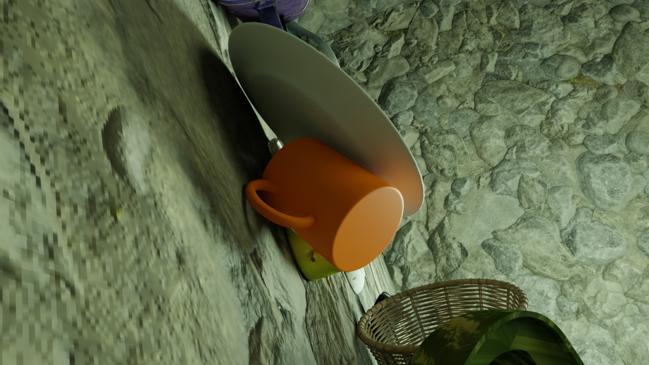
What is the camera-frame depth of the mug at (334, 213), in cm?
37.7
